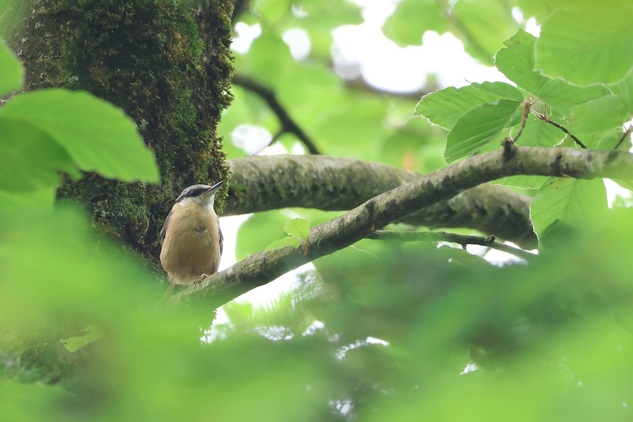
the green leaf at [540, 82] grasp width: 5 cm.
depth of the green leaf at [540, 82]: 67 cm.
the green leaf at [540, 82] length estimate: 8 cm.
